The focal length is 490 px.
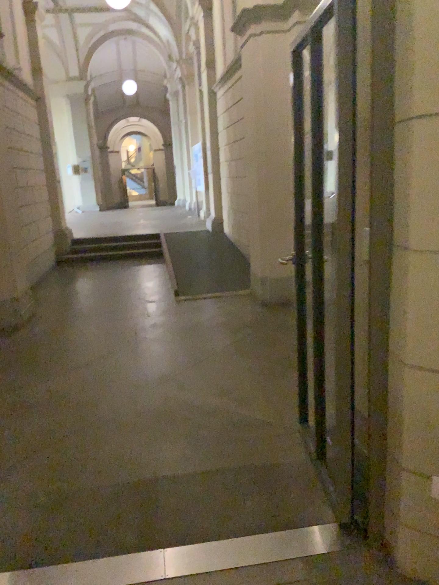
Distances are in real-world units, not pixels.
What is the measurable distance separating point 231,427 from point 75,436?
3.03 feet

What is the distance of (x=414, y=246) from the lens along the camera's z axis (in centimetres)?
158

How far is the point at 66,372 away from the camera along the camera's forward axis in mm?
3869

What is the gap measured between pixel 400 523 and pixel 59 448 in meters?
1.85

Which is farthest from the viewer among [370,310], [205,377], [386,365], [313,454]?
[205,377]

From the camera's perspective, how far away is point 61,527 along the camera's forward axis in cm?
213

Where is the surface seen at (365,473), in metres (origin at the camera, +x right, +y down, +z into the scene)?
(0.58, 0.74, 1.93)

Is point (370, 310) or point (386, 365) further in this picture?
point (370, 310)

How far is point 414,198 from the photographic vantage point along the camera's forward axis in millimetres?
1550

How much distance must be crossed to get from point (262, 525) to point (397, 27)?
196cm

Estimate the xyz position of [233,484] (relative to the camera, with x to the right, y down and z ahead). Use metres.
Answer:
(0.07, 0.97, 2.37)

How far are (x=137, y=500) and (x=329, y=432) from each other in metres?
1.11

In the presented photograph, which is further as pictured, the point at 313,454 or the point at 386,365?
the point at 313,454

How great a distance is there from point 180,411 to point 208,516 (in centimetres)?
103

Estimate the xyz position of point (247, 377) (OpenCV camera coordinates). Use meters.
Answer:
(0.21, 0.68, 3.64)

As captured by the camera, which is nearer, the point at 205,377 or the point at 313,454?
the point at 313,454

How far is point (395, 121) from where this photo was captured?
1.58 metres

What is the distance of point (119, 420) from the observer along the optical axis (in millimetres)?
3059

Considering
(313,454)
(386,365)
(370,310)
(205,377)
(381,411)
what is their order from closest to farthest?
(386,365)
(381,411)
(370,310)
(313,454)
(205,377)

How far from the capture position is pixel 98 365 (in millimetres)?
3984

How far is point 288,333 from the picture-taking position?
455 centimetres

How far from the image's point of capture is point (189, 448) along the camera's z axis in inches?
107

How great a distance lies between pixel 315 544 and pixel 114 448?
1.25m
